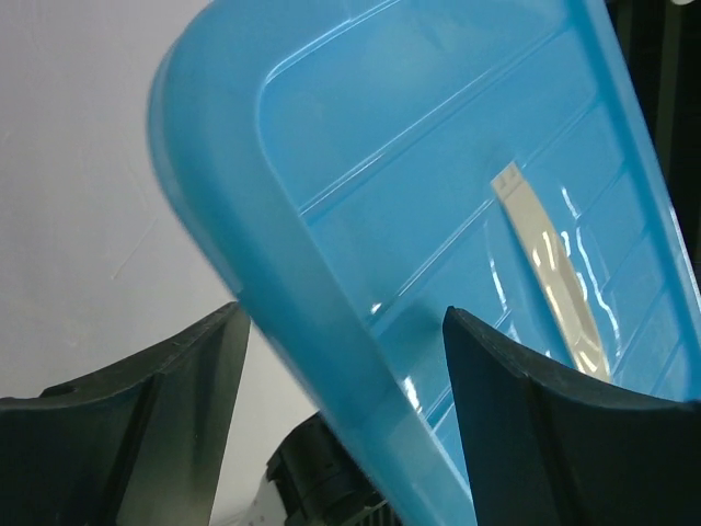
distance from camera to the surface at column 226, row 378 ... 12.4 centimetres
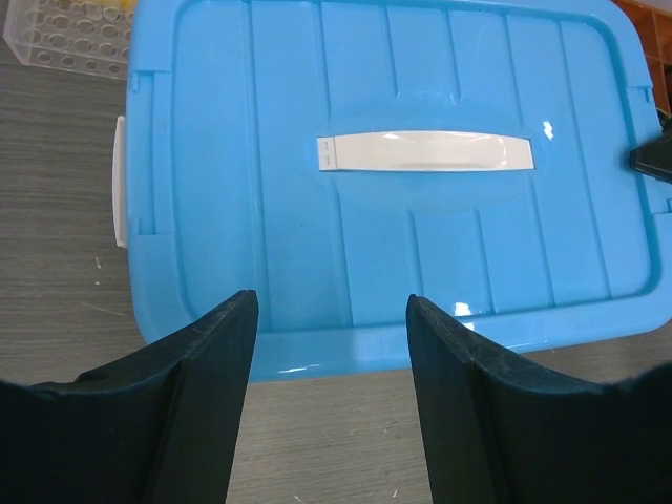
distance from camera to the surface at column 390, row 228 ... 23.2 centimetres
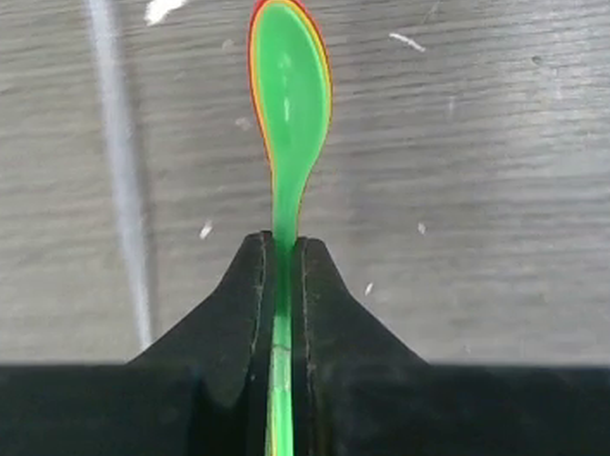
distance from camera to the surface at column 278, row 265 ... 13.7 centimetres
